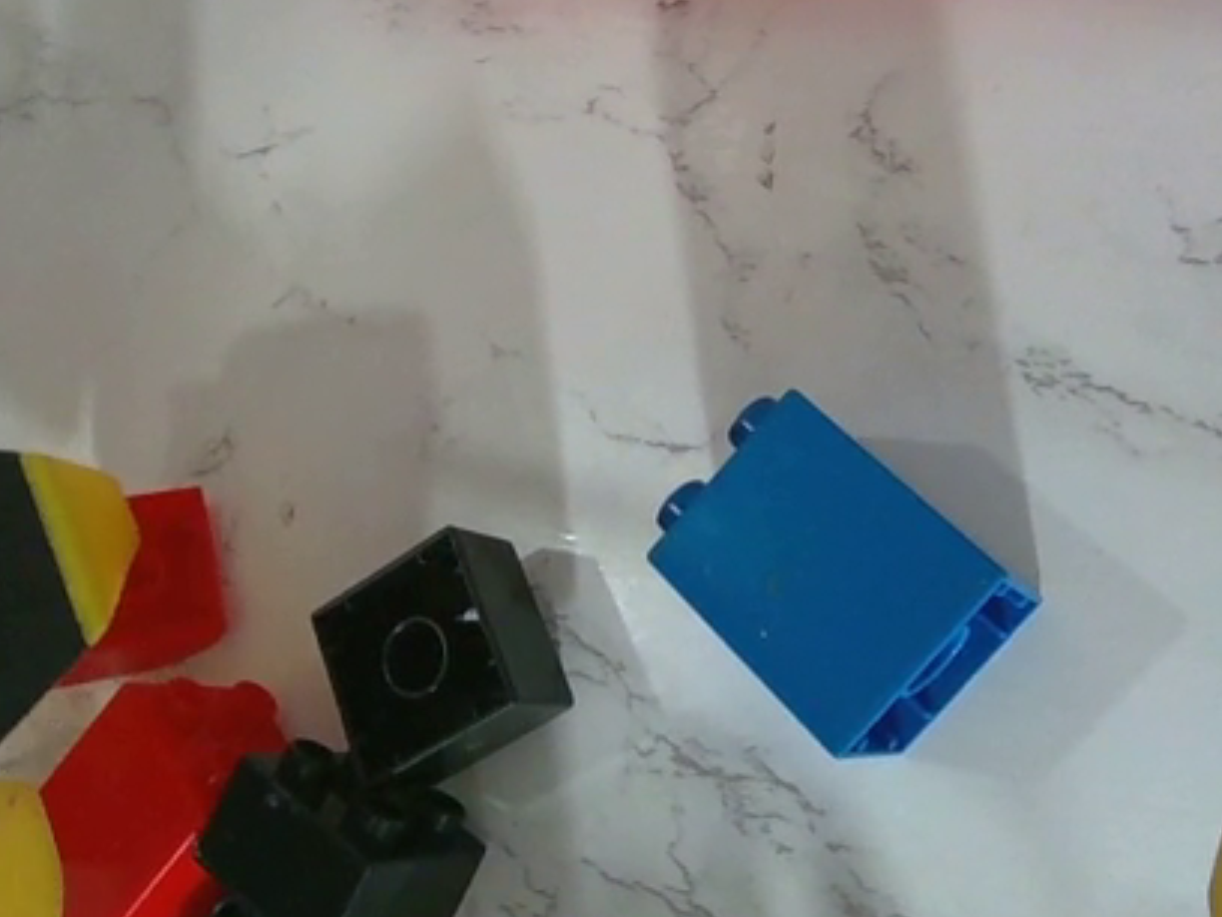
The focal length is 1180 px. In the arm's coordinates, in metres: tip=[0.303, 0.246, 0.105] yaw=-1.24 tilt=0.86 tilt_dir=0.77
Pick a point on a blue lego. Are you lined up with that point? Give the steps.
Blue lego: pixel (831, 579)
Spot straight below the gripper: (922, 825)
Error right in the image ≈ -0.001 m
Error up in the image ≈ 0.030 m
Image right, in the arm's axes = (cos(yaw), sin(yaw)) = (cos(-1.24), sin(-1.24)) = (0.325, -0.946)
Image up, in the arm's axes = (-sin(yaw), cos(yaw)) = (0.946, 0.325)
Move = error right × image right + error up × image up = -0.001 × (0.325, -0.946) + 0.030 × (0.946, 0.325) = (0.028, 0.011) m
Goal = tip + move = (0.303, 0.246) + (0.028, 0.011) = (0.331, 0.257) m
Distance to move = √(0.028² + 0.011²) = 0.030 m
Lined up (within 0.02 m)? 0.030 ≥ 0.02, so no
